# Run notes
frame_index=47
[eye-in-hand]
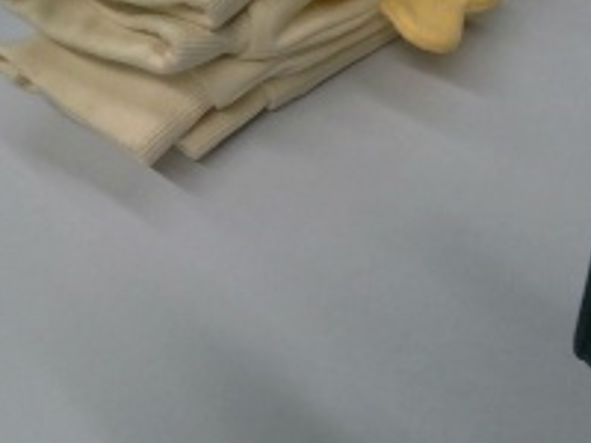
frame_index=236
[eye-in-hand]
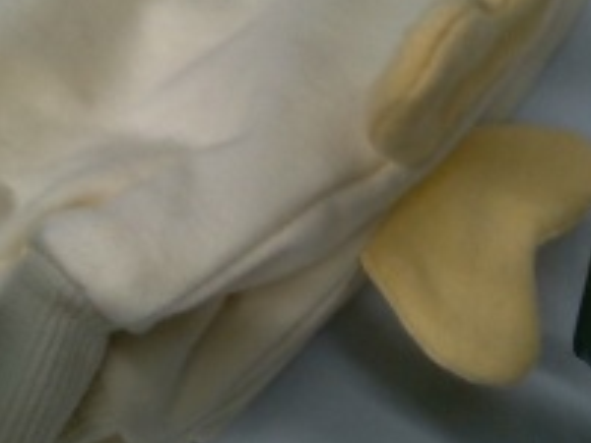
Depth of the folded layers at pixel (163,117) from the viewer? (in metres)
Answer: 0.121 m
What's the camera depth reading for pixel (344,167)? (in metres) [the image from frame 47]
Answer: 0.211 m
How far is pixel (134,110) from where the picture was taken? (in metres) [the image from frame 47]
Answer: 0.203 m
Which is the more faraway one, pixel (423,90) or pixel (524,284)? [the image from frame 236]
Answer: Pixel (524,284)
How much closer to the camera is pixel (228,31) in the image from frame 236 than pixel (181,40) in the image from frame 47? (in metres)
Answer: 0.057 m
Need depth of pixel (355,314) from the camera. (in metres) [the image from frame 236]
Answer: 0.135 m
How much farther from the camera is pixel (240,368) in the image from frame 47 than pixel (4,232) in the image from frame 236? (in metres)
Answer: 0.077 m
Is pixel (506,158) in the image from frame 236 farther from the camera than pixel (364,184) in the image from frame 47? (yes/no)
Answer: No
